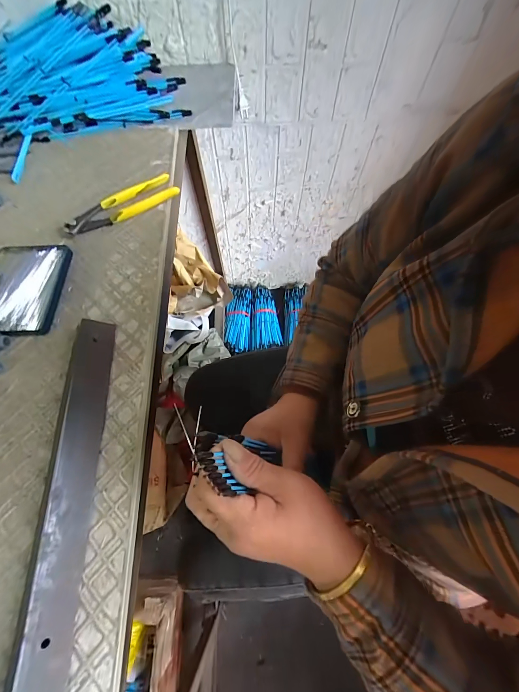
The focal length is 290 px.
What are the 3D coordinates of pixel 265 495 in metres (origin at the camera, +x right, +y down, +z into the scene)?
(0.004, 0.107, 0.205)

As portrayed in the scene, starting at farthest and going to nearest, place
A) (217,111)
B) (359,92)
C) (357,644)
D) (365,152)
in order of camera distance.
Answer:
(365,152) → (359,92) → (217,111) → (357,644)

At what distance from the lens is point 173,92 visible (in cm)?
50.5

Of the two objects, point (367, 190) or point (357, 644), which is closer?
point (357, 644)

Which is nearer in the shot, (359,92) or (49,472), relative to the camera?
(49,472)

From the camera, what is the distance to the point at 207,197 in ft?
2.793

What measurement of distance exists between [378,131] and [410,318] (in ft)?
2.334

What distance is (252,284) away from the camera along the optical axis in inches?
48.40

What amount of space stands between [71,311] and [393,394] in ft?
1.212

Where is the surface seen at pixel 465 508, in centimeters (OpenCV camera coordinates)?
(12.4, 9.8, 17.3)

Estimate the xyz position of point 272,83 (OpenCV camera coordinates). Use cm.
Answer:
(2.6, -54.1, 59.2)

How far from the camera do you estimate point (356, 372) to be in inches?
9.65

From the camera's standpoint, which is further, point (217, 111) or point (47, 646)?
point (217, 111)

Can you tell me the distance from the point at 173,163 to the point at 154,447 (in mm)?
784

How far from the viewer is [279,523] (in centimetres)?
18.9

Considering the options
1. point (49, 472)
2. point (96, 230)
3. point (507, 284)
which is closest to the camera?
point (507, 284)

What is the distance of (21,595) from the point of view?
0.244 m

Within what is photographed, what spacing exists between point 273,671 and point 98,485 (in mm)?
971

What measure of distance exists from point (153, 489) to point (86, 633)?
0.690 m

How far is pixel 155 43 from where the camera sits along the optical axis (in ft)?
1.738

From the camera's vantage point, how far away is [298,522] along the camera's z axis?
0.193 metres

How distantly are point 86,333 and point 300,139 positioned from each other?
2.262 ft

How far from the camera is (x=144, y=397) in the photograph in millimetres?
314
